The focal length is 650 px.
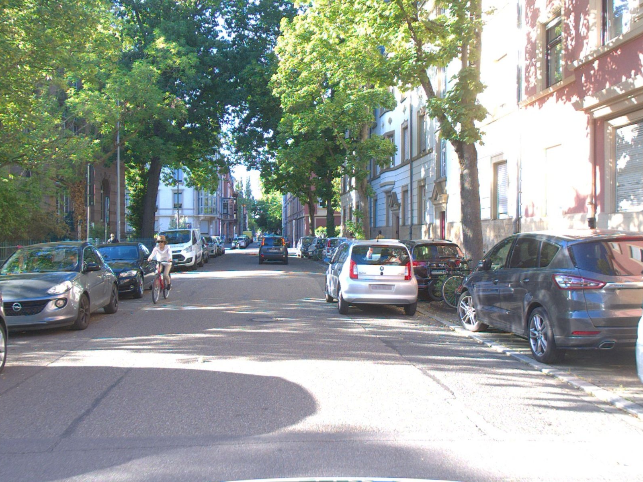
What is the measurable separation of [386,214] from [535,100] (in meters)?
21.1

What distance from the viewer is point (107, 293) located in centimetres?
1266

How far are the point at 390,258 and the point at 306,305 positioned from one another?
8.35 ft

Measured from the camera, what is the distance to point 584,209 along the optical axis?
1519 centimetres

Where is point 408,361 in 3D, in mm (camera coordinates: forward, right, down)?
(8342, 1121, 1470)

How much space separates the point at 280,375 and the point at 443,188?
2029 cm

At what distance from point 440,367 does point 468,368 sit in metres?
0.35

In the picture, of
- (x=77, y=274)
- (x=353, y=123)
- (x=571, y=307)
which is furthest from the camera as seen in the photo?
(x=353, y=123)

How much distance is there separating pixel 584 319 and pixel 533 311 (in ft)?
3.89

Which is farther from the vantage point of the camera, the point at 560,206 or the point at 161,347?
the point at 560,206

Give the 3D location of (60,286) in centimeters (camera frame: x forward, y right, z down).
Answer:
(1081, -437, 72)

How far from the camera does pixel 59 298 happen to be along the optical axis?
1054 centimetres

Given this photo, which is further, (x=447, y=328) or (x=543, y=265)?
(x=447, y=328)

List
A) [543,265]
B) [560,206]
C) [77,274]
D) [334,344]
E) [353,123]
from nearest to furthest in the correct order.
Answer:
[543,265]
[334,344]
[77,274]
[560,206]
[353,123]

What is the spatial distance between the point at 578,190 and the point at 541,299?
792 cm

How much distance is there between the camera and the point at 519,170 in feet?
61.2

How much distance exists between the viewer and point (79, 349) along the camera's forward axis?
9.17 meters

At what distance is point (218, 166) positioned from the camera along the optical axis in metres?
55.6

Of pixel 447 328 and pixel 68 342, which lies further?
pixel 447 328

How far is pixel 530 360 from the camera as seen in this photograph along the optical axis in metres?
8.50

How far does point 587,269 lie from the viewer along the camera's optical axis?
782 cm

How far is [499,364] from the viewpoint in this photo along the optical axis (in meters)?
8.23

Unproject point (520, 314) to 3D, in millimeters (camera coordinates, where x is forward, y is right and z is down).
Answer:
(9286, 2837, 998)
